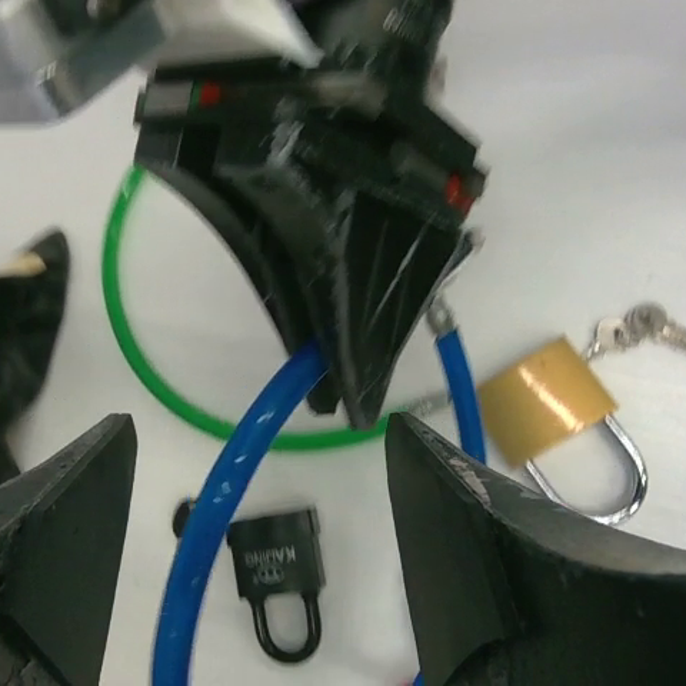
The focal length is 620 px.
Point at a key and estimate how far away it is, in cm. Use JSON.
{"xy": [652, 325], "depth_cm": 34.6}
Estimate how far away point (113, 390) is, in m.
0.464
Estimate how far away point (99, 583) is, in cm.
11.5
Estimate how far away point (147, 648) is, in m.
0.408
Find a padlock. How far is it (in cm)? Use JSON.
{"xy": [273, 542], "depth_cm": 36.8}
